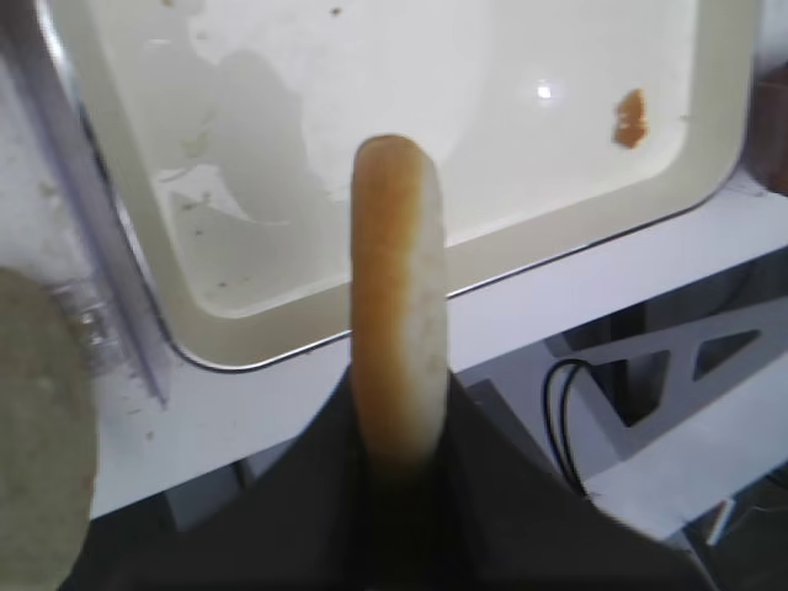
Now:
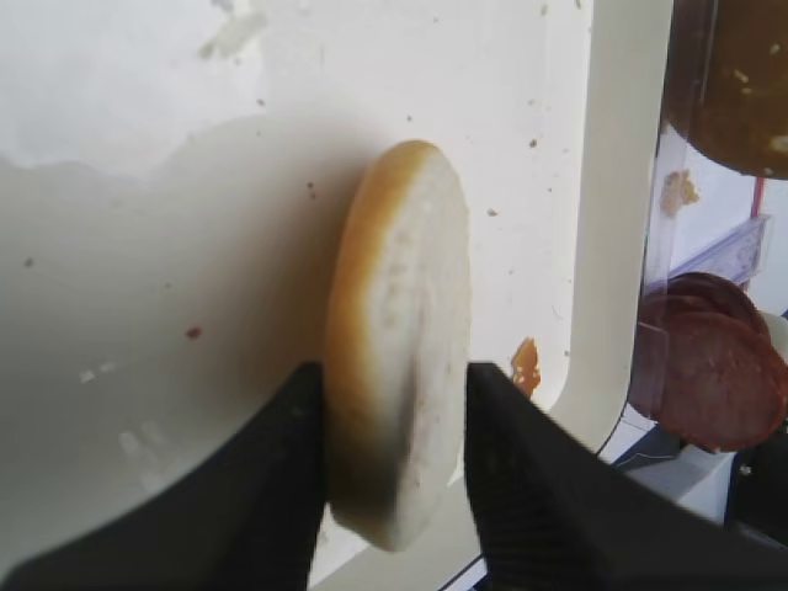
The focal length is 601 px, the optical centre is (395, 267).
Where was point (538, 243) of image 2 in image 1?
out of view
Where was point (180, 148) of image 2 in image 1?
out of view
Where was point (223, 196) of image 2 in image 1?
out of view
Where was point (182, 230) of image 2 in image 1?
out of view
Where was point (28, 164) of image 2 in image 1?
out of view
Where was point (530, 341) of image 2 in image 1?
[635, 93]
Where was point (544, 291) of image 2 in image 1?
[653, 43]
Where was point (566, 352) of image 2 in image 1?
[683, 117]
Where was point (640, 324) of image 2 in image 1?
[759, 81]
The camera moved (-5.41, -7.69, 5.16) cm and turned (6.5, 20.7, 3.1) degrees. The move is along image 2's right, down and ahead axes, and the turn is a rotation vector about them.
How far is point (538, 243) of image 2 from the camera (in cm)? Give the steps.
Match in image 1: out of view, so can't triangulate
Depth by eye ≈ 22.7 cm
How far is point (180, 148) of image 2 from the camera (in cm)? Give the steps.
Match in image 1: out of view, so can't triangulate
Depth by eye ≈ 13.0 cm
